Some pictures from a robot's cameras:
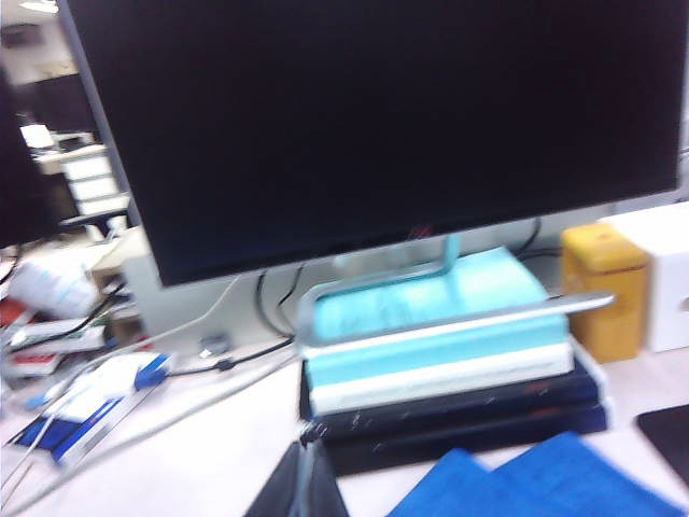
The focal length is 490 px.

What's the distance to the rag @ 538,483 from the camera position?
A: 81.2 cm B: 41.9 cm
B: 41.9 cm
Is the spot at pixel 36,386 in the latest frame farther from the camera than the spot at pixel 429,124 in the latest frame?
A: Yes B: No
A: Yes
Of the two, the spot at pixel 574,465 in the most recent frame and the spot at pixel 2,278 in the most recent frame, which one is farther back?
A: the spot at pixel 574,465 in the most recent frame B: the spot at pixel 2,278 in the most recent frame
B: the spot at pixel 2,278 in the most recent frame
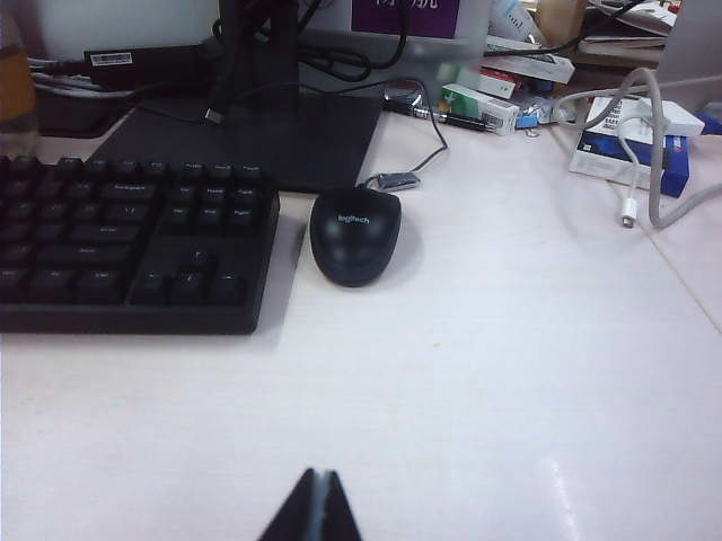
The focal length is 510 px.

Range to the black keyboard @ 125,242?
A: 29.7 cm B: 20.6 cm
A: 29.7 cm
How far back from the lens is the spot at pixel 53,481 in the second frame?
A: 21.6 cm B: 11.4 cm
A: 21.6 cm
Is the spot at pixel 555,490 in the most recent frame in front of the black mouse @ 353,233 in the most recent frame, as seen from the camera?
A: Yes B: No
A: Yes
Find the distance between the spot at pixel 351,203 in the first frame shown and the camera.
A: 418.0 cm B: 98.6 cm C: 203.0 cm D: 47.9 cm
D: 47.9 cm
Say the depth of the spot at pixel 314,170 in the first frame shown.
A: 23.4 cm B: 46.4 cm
B: 46.4 cm
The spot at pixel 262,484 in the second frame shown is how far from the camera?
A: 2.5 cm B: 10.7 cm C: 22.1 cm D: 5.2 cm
C: 22.1 cm
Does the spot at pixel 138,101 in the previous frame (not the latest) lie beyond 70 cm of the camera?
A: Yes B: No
B: No
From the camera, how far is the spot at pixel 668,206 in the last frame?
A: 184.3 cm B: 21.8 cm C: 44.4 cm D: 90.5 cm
C: 44.4 cm
